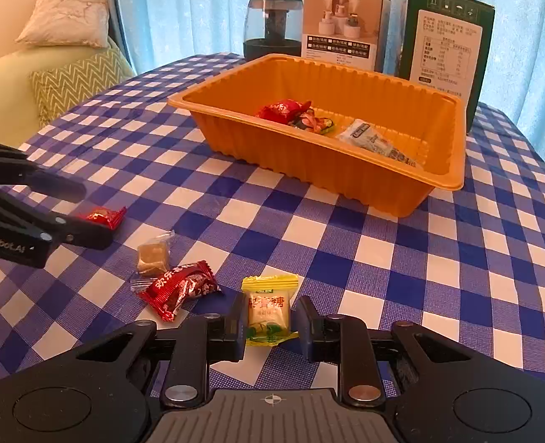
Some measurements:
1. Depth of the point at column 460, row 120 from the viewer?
25.8 cm
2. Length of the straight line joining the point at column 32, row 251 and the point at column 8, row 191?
25.6 cm
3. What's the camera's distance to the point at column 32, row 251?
12.7 cm
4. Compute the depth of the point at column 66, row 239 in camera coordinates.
15.9 cm
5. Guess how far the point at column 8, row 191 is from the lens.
28.1 cm
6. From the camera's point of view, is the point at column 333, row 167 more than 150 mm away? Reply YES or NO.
YES
